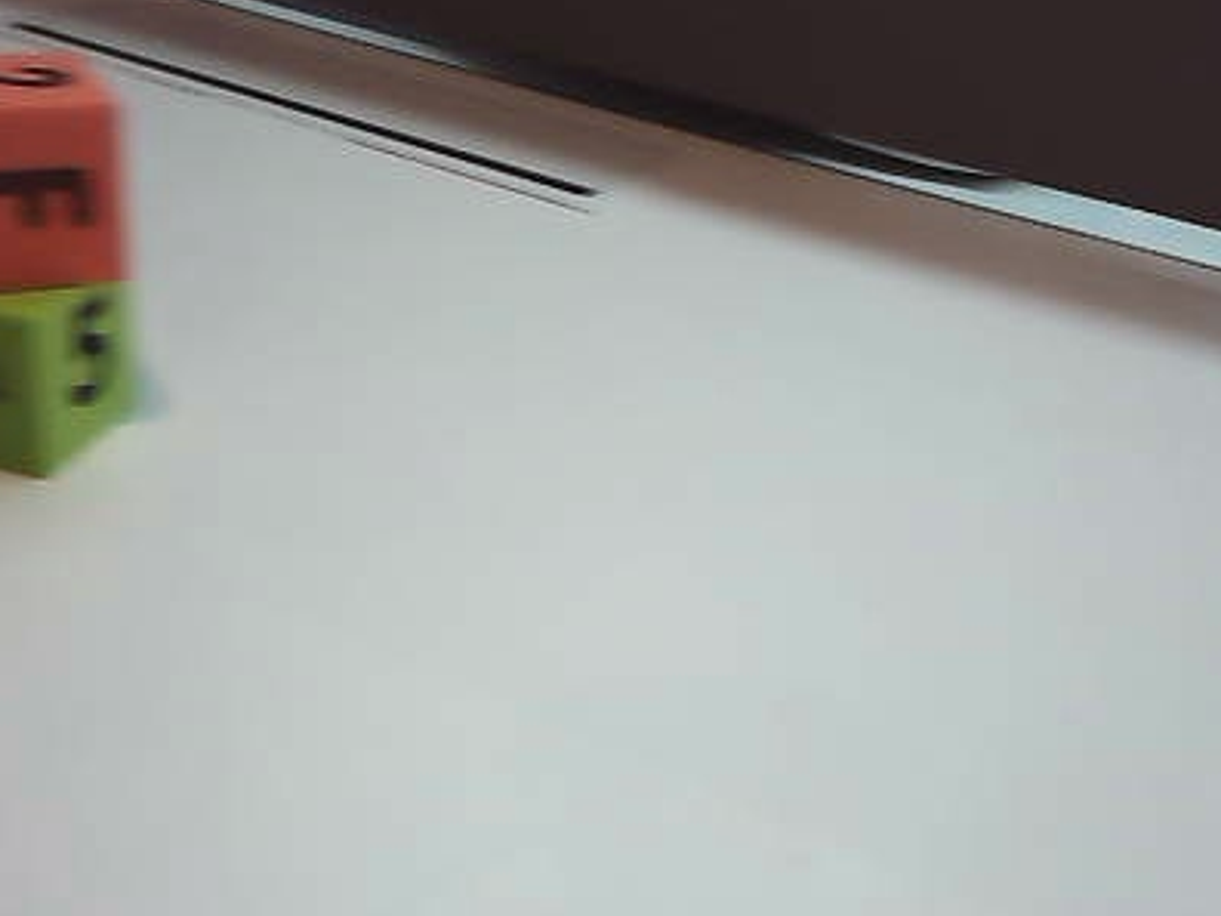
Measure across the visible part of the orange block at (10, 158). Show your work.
Real span: about 6.7 cm
Edge pixels: (1, 52), (22, 289)
Span in the image = sqrt((22 - 1)^2 + (289 - 52)^2) = 238 px
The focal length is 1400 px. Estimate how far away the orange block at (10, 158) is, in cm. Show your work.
Distance = focal length * real span / span in the image = 1400 * 6.7 / 238 = 39.4 cm
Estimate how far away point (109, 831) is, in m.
0.295
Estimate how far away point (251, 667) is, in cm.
34.6
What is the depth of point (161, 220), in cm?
58.1
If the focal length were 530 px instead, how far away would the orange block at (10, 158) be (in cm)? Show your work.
Distance = focal length * real span / span in the image = 530 * 6.7 / 238 = 14.9 cm
